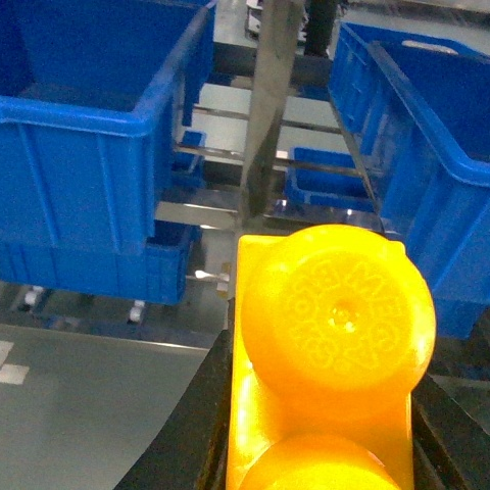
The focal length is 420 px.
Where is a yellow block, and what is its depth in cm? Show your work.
Location: (332, 326)
Endpoints: (232, 354), (428, 365)
Size in the image = √((428 - 232)² + (365 - 354)²) = 196 px
Actual size ≈ 3.1 cm
Depth = focal length · actual size / size in the image = 420 · 3.1 / 196 = 6.6 cm
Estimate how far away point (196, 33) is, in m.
0.591
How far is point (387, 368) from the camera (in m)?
0.062
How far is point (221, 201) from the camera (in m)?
0.576
